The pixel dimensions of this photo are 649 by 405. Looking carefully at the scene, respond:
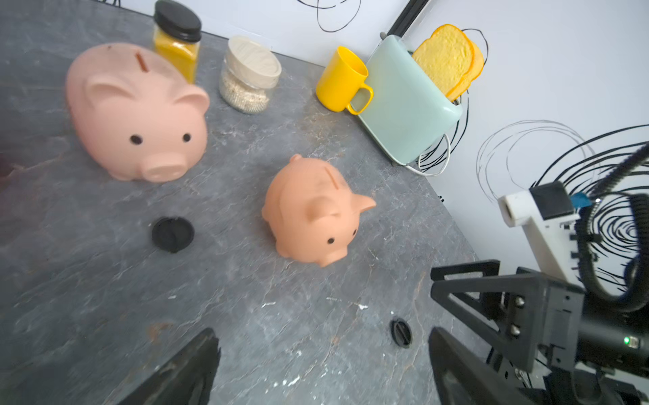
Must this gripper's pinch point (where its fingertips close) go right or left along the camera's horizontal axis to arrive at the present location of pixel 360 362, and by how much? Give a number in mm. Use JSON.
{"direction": "right", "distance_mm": 46}

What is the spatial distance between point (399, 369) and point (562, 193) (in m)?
0.26

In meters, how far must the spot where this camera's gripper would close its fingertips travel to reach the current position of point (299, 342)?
0.18

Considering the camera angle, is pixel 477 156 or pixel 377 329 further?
pixel 477 156

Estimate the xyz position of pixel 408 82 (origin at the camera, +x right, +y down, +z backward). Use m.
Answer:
(0.171, -0.227, -0.449)

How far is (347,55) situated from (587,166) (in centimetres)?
52.9

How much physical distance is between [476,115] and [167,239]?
26.98 inches

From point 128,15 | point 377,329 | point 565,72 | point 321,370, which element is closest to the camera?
point 321,370

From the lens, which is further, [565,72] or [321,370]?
[565,72]

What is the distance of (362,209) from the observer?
0.826ft

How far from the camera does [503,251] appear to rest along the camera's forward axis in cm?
57.3

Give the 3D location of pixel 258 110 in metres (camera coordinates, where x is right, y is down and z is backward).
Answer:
(-0.105, -0.145, -0.372)

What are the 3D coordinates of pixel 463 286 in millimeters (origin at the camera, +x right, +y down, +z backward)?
(126, 68, -202)

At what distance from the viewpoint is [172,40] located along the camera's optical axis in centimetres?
23.9

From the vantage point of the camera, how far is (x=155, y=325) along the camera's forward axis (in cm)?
19.4

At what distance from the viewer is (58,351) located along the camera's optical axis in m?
0.16

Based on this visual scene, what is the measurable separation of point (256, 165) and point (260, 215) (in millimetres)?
78

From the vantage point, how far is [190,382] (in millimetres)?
74

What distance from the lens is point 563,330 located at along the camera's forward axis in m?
0.17

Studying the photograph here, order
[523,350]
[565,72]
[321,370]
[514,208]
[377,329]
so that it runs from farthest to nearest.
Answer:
[565,72], [377,329], [321,370], [514,208], [523,350]

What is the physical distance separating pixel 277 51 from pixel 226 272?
0.52 meters

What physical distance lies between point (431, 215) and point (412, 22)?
1.685 feet

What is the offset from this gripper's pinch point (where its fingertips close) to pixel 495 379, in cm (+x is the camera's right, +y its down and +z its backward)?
(4.9, -0.4, 3.1)

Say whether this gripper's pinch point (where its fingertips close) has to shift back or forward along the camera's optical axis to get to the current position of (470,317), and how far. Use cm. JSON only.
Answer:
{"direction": "forward", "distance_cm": 10.1}

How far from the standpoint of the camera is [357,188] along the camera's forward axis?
0.44 metres

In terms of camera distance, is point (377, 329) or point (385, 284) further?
point (385, 284)

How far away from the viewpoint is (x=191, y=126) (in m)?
0.21
